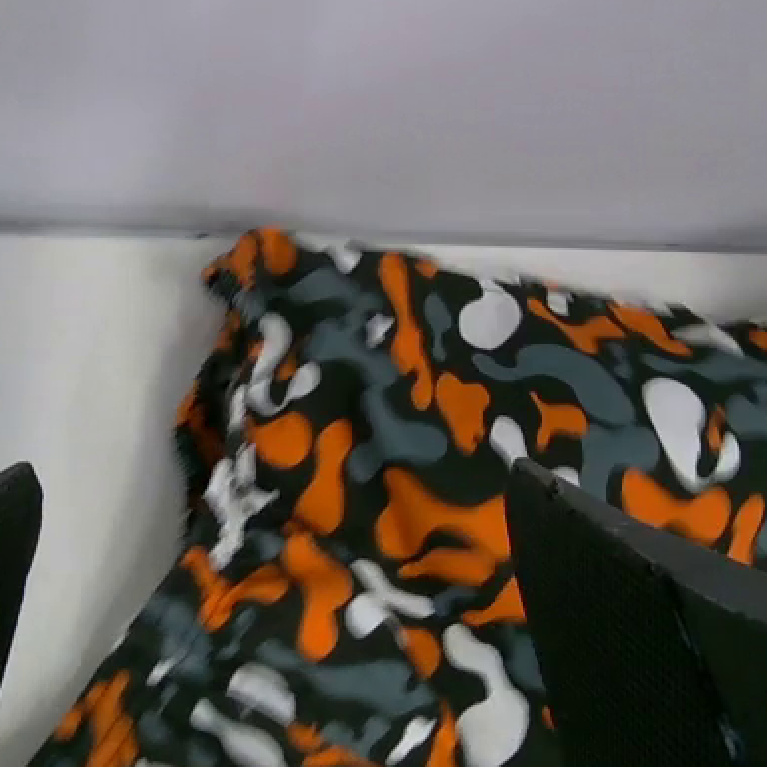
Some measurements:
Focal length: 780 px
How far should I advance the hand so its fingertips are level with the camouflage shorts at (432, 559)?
2.8 in
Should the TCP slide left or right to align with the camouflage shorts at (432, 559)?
right
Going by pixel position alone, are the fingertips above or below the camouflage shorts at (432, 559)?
above
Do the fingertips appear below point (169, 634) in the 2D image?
no
